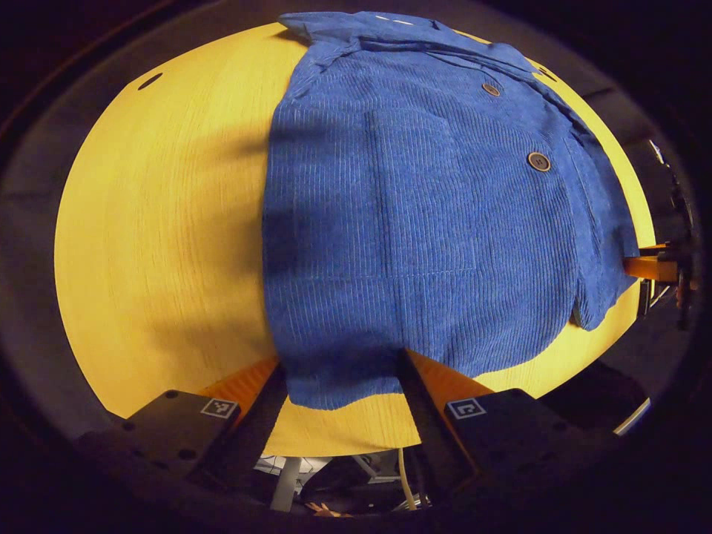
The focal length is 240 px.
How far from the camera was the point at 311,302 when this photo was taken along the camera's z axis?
14.3 cm

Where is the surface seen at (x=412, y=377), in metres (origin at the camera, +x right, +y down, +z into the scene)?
(0.032, 0.070, 0.117)

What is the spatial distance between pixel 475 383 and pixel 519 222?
0.436 feet

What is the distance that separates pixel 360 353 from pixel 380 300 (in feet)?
0.135

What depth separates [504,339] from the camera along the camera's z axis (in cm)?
14.7

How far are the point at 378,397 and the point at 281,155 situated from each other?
21.3 cm

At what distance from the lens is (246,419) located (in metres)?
0.070

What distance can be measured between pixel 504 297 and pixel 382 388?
0.114 meters

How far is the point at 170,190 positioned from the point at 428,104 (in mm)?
228

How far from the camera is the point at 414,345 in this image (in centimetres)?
14.5

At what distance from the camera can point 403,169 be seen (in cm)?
14.3

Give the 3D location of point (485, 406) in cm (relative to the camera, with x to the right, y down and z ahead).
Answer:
(5.2, 6.2, 6.8)

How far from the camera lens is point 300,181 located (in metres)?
0.143

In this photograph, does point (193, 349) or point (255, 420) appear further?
point (193, 349)

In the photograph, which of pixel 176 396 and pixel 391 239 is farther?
pixel 391 239

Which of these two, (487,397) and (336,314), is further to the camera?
(336,314)

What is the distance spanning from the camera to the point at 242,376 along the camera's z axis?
106 mm

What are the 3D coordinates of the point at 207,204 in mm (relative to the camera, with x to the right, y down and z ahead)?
(-111, -55, 147)

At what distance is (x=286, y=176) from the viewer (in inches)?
5.67

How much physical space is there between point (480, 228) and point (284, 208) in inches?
5.26

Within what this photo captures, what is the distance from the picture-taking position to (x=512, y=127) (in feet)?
0.453
